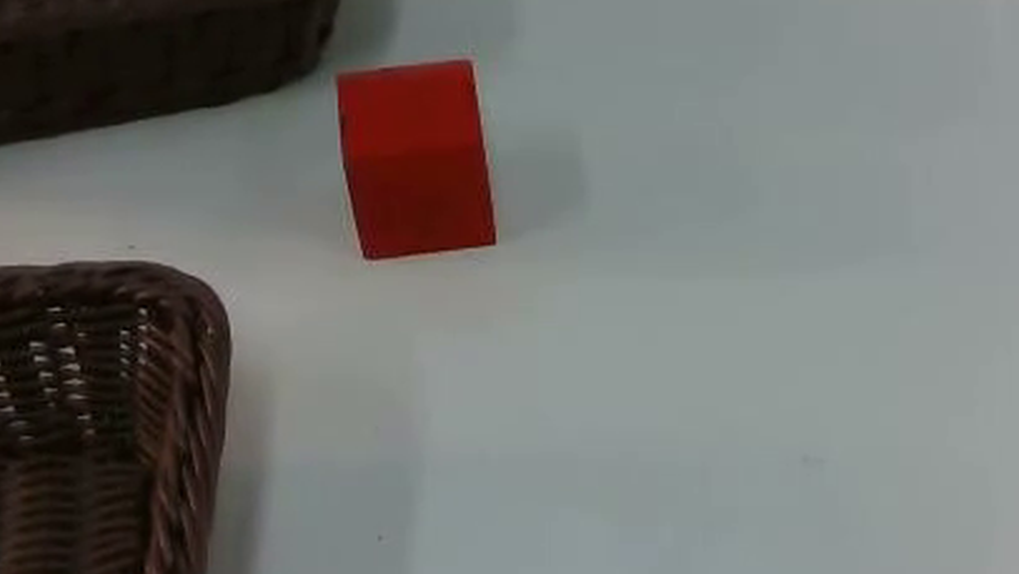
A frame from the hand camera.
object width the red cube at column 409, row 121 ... 4.7 centimeters
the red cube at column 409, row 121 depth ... 53.3 centimeters
